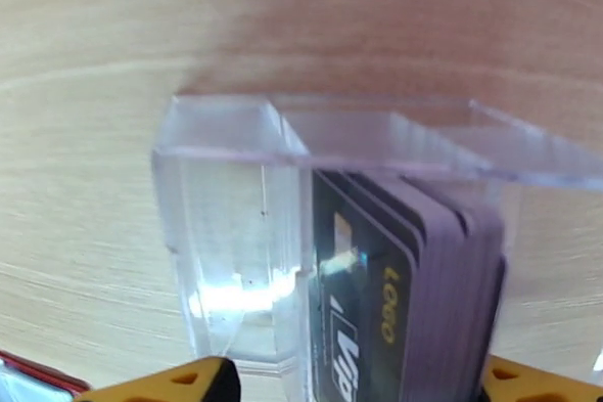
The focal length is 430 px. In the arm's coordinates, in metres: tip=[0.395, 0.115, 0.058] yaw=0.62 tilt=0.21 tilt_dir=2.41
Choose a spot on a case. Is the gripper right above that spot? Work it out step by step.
Case: at (235, 159)
Going straight down, the gripper lands at: (354, 270)
Gap right in the image ≈ -0.036 m
Gap up in the image ≈ 0.039 m
Image right, in the arm's axes = (cos(yaw), sin(yaw)) = (cos(0.62), sin(0.62)) = (0.814, 0.581)
Image up, in the arm's axes = (-sin(yaw), cos(yaw)) = (-0.581, 0.814)
Move = gap right * image right + gap up * image up = -0.036 * (0.814, 0.581) + 0.039 * (-0.581, 0.814) = (-0.052, 0.011) m
New position = tip + move = (0.395, 0.115) + (-0.052, 0.011) = (0.343, 0.126) m
Length of the move = sqrt((-0.052)^2 + 0.011^2) = 0.053 m
Lined up (within 0.02 m)? 0.053 >= 0.02, so no
